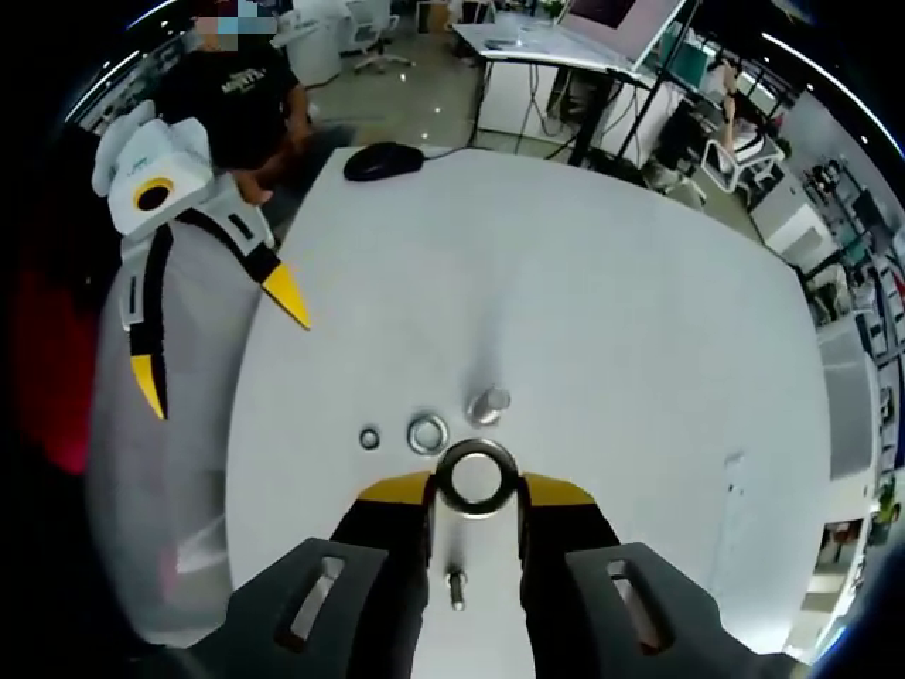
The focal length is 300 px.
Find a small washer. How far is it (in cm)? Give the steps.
Position in the image: (426, 420)
Edges: (428, 413), (428, 456)
Size in pixels = 456 - 413 = 43 px
Physical size ≈ 3.6 cm
Depth = focal length * physical size / size in pixels = 300 * 3.6 / 43 = 25.1 cm
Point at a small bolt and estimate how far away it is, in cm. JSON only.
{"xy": [457, 580], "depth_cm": 18.7}
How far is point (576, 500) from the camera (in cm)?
8.0
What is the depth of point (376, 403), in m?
0.25
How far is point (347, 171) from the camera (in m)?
0.33
